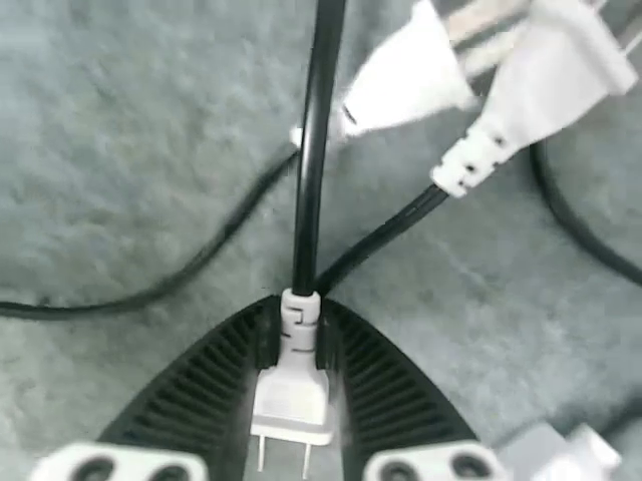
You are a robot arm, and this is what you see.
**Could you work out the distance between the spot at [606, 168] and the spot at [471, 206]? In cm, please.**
3.4 cm

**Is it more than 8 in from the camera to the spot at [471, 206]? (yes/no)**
no

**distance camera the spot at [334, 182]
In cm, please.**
12.8 cm

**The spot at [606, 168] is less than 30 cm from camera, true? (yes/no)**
yes

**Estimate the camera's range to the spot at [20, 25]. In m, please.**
0.131 m

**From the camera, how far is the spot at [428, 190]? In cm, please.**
12.3 cm

